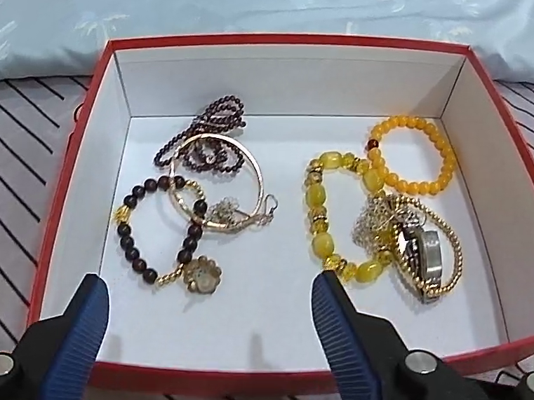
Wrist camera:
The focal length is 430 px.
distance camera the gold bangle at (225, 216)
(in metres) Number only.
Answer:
0.232
